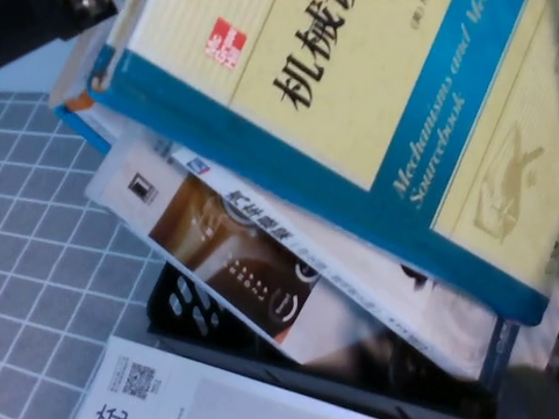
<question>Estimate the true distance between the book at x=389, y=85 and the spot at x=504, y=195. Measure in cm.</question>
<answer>9.0cm</answer>
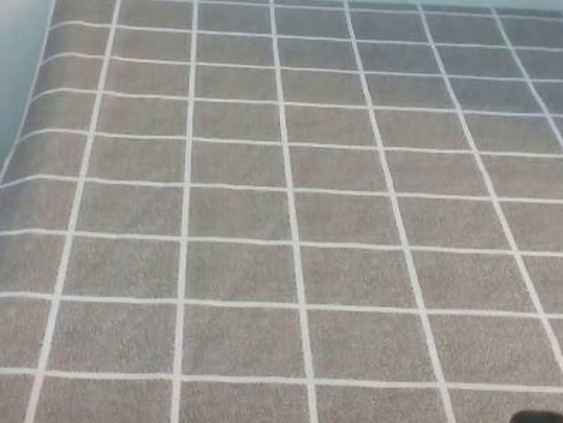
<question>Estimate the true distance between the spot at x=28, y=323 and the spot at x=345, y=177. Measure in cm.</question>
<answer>17.8cm</answer>
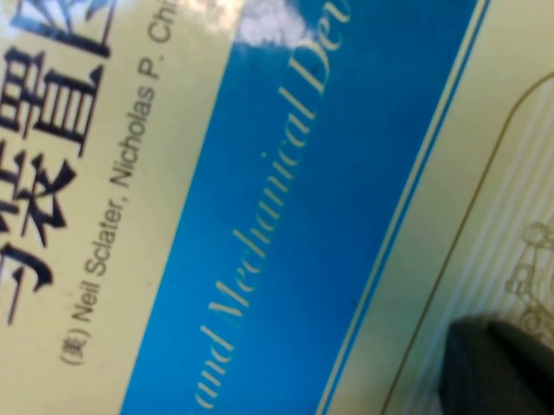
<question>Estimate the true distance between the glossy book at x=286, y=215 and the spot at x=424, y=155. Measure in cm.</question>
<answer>3.0cm</answer>
